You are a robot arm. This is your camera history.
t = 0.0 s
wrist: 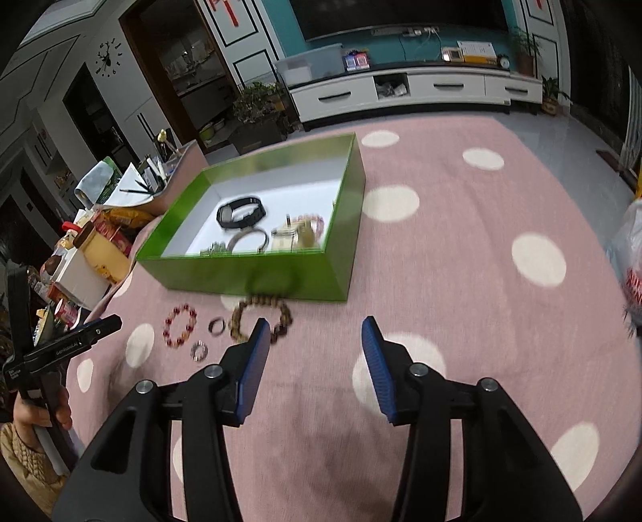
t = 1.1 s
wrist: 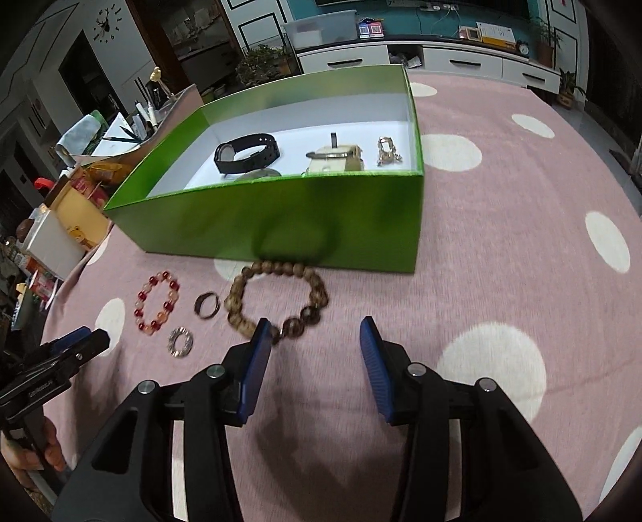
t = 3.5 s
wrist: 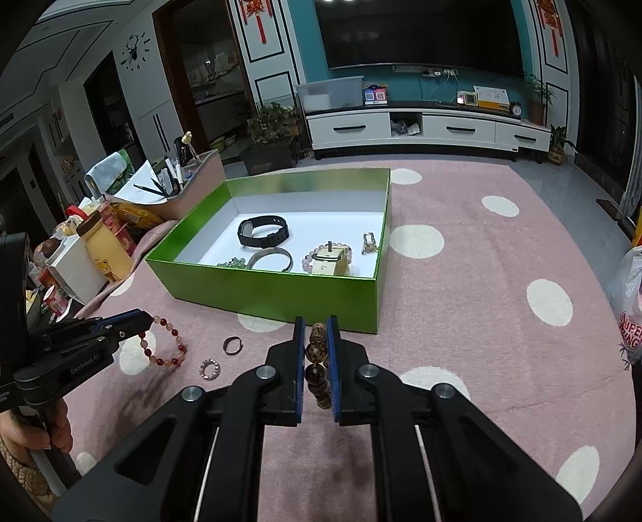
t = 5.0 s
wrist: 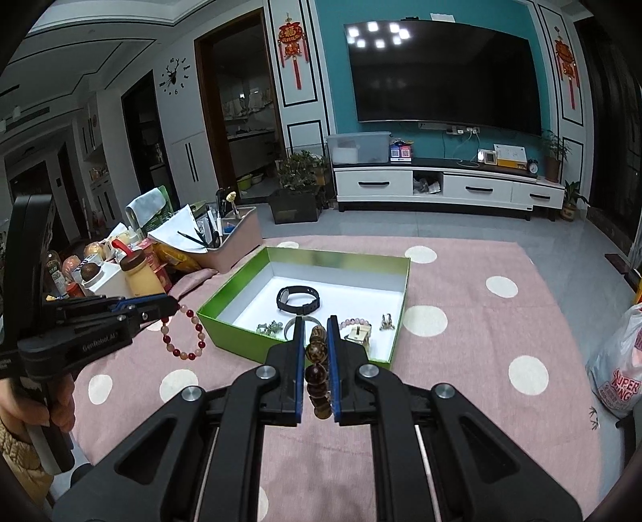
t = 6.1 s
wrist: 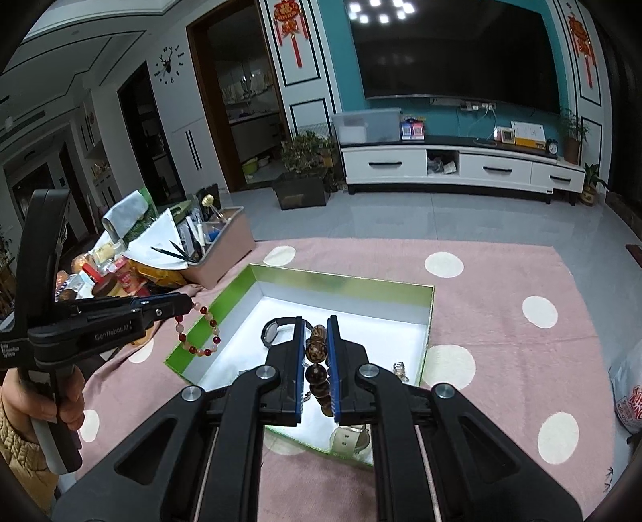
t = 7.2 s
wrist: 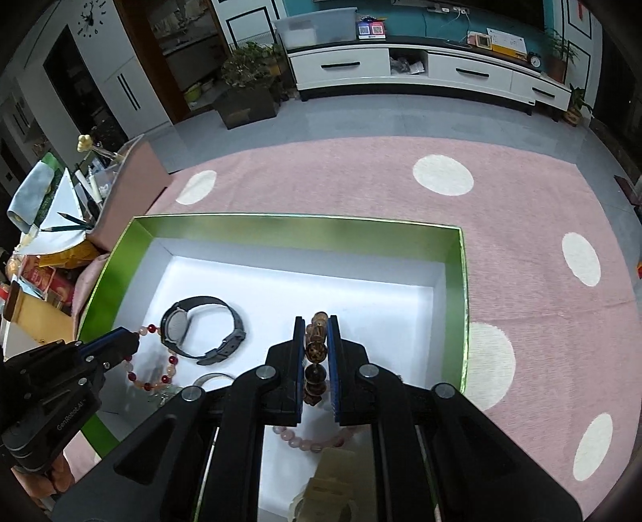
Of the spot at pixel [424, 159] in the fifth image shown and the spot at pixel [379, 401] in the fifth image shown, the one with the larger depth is the spot at pixel [424, 159] in the fifth image shown.
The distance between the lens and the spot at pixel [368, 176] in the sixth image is 25.7 centimetres.
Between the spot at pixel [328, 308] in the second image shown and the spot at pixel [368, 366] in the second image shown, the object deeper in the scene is the spot at pixel [328, 308] in the second image shown.
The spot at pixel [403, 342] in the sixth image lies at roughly 16.0 centimetres from the camera.
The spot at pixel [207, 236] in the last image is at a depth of 18.8 centimetres.
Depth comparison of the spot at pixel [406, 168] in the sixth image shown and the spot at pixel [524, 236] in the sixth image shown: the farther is the spot at pixel [406, 168] in the sixth image shown.
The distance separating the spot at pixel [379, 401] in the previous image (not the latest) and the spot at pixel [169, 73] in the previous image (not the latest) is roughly 326.5 centimetres.
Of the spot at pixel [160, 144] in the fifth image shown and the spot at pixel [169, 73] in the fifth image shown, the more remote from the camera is the spot at pixel [160, 144] in the fifth image shown.
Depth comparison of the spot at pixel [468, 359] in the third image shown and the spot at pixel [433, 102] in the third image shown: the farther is the spot at pixel [433, 102] in the third image shown.
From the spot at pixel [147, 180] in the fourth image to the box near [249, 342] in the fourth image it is 414.0 centimetres.
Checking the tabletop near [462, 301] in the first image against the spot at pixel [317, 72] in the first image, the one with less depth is the tabletop near [462, 301] in the first image.
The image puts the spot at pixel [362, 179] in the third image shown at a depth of 32.6 centimetres.
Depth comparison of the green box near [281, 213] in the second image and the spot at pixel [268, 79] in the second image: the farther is the spot at pixel [268, 79] in the second image.
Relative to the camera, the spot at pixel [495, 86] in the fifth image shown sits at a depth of 110.0 centimetres.
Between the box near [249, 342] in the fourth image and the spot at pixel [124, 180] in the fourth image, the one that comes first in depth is the box near [249, 342] in the fourth image.
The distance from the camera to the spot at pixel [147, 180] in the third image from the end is 314.8 centimetres.
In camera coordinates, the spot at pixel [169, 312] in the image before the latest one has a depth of 17.5 centimetres.
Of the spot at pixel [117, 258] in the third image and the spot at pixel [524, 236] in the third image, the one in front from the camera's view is the spot at pixel [524, 236] in the third image.
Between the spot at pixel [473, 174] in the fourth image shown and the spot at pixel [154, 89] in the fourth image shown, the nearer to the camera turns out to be the spot at pixel [473, 174] in the fourth image shown.
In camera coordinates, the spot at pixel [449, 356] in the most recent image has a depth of 10.4 centimetres.
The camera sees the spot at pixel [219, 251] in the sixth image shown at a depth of 20.6 centimetres.
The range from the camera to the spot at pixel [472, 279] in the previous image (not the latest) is 35.1 centimetres.
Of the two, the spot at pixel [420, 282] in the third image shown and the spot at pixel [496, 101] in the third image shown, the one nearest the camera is the spot at pixel [420, 282] in the third image shown.
